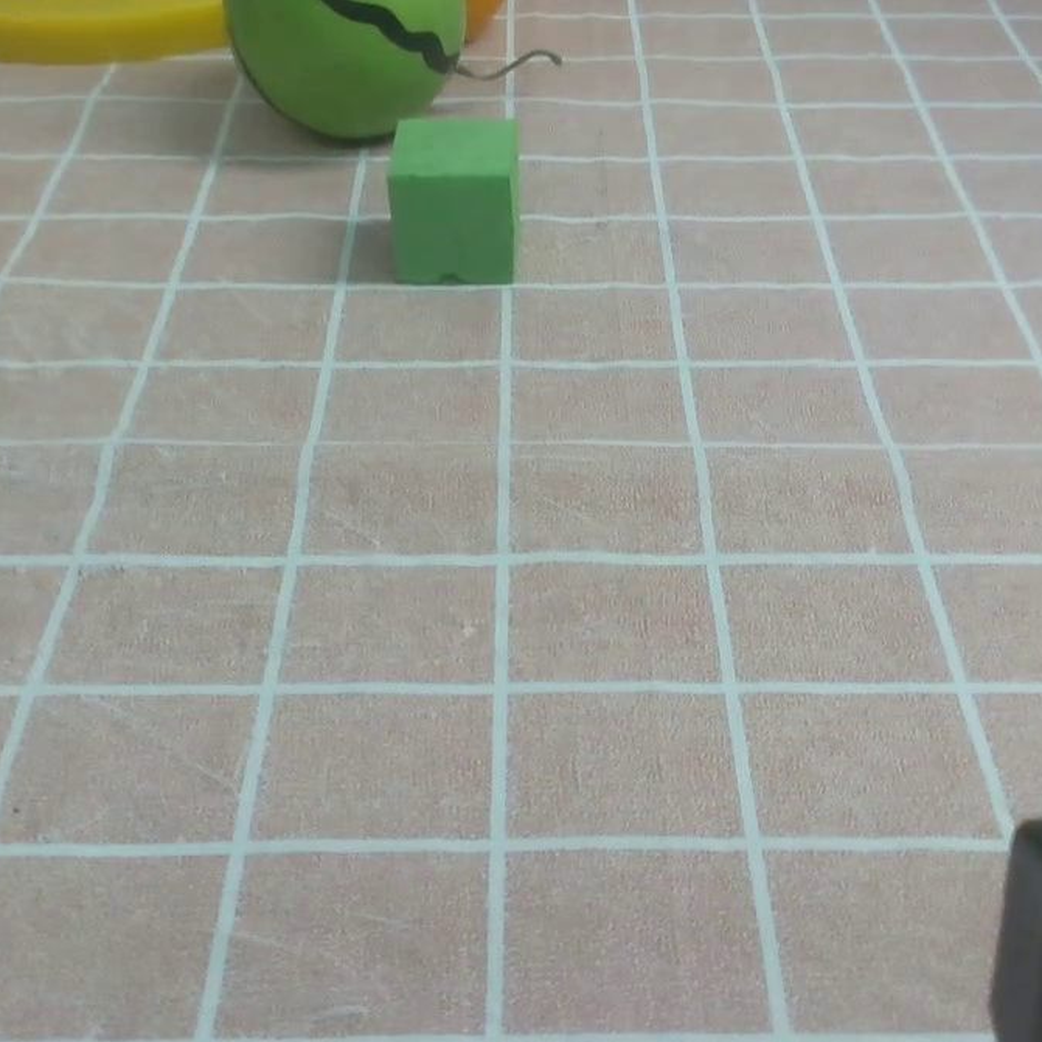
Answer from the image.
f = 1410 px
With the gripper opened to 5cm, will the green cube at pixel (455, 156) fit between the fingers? yes
